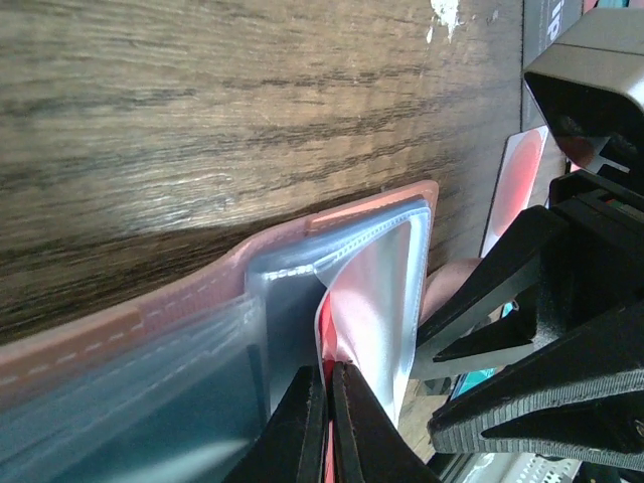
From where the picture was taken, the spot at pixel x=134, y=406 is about 0.067m away.
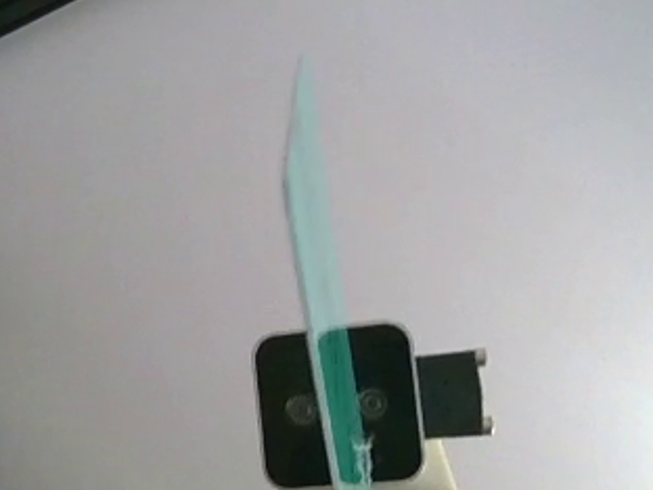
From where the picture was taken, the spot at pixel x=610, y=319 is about 0.750m away.
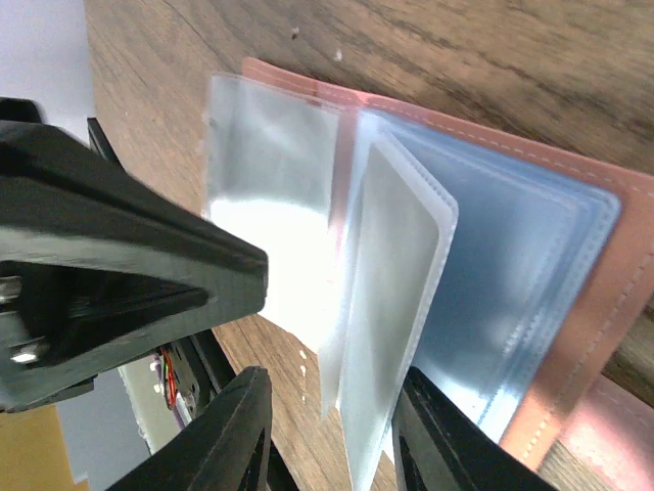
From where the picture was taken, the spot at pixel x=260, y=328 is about 0.221m away.
